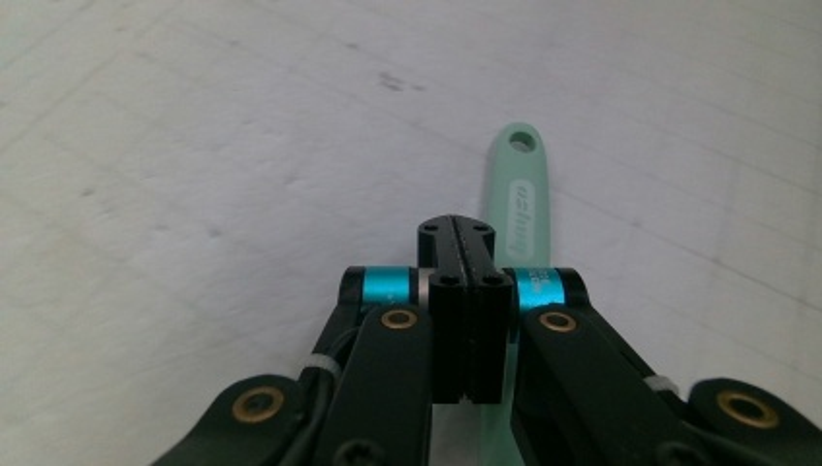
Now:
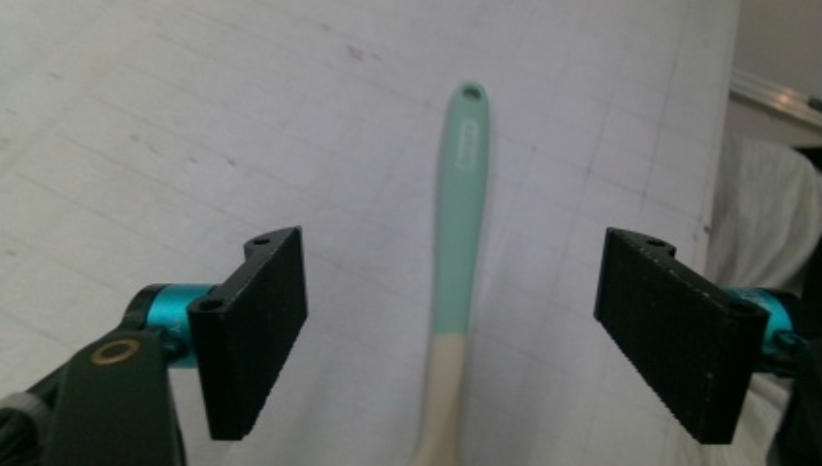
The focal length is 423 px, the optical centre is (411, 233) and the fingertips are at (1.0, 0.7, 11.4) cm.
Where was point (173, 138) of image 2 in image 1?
[139, 195]
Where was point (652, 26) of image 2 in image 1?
[789, 50]
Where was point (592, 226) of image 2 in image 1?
[729, 347]
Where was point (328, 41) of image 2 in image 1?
[355, 65]
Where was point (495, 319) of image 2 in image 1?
out of view
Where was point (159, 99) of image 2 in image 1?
[128, 139]
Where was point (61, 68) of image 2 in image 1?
[8, 94]
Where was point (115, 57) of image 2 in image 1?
[78, 80]
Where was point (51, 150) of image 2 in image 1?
out of view
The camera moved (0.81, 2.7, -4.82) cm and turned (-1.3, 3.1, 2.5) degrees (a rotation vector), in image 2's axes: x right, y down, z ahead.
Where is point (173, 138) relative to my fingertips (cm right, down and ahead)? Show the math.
In image 1: (139, 195)
Lens distortion: small
Without the rotation = (139, 195) rotated by (1.3, -3.1, -2.5) degrees = (103, 197)
Parallax in x = 103 - 173 = -70 px
Pixels from centre = 103 - 411 = -308 px
Depth = (focal length * move right - pixels from centre * move ahead) / parallax = (423 * 0.81 - (-308) * (-4.82)) / (-70) = (342.63 - 1484.56) / (-70) = -1141.93 / (-70) = 16.3 cm
Right of the camera = (x - centre x) * depth / focal length = (173 - 411) * 16.3 / 423 = -9.2 cm
Down from the camera = (y - centre y) * depth / focal length = (138 - 233) * 16.3 / 423 = -3.7 cm
Offset = (right, down, depth) - fingertips = (-9.2, -3.7, 16.3) - (1.0, 0.7, 11.4) = (-10.2, -4.4, 4.9) cm
Between the fingers? no
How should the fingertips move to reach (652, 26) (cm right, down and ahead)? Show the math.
In image 1: (789, 50)
Lens distortion: small
Without the rotation = (789, 50) rotated by (1.3, -3.1, -2.5) degrees = (745, 32)
Parallax in x = 745 - 652 = 93 px
Pixels from centre = 745 - 411 = 334 px
Depth = (focal length * move right - pixels from centre * move ahead) / parallax = (423 * 0.81 - 334 * (-4.82)) / 93 = (342.63 - (-1609.88)) / 93 = 1952.51 / 93 = 21.0 cm
Right of the camera ~ 12.1 cm
Down from the camera ~ -10.4 cm
Offset = (right, down, depth) - fingertips = (12.1, -10.4, 21.0) - (1.0, 0.7, 11.4) = (11.1, -11.1, 9.6) cm
Between the fingers? no
